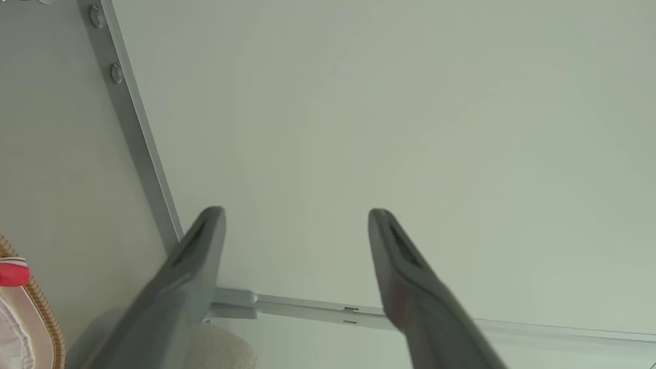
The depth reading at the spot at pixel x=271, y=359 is 108 cm.
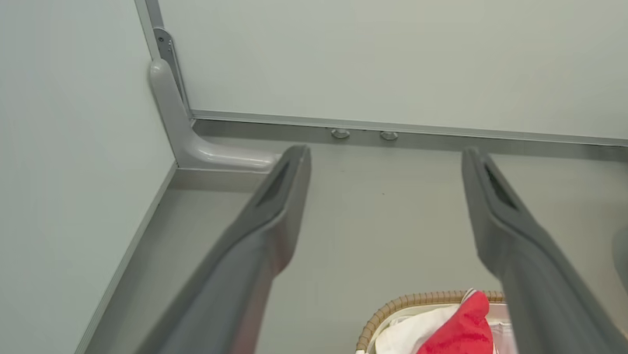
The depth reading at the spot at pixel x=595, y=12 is 52 cm.
